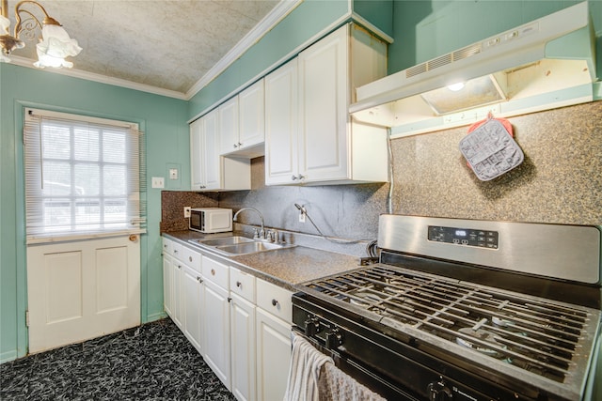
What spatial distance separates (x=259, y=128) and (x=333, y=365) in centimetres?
154

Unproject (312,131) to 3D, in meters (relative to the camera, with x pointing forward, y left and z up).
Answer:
(1.50, -0.06, 0.38)

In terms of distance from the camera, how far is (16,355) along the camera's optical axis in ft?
7.27

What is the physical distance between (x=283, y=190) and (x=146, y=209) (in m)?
1.56

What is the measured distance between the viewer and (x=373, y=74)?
1.43m

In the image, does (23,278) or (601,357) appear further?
(23,278)

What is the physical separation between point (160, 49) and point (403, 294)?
2412 mm

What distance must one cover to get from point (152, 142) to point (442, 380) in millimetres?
3112

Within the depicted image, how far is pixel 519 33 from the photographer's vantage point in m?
0.78

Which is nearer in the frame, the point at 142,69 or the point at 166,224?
the point at 142,69

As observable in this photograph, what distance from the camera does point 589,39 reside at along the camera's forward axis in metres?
0.77

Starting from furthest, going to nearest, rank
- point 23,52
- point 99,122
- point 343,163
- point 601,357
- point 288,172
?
point 99,122 > point 23,52 > point 288,172 > point 343,163 > point 601,357

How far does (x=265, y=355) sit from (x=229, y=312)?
40 cm

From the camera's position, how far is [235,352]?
160 centimetres

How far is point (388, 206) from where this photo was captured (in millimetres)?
1503

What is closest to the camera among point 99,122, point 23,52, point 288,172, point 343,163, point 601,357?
point 601,357

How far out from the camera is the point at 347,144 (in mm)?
1329

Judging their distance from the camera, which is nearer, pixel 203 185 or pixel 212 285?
pixel 212 285

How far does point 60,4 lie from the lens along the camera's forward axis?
64.1 inches

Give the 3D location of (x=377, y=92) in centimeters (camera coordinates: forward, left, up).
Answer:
(114, -32, 45)

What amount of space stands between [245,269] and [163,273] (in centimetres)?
189

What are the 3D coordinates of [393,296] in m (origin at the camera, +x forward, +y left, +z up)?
(0.98, -0.33, -0.34)

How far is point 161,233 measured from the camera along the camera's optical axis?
2908mm
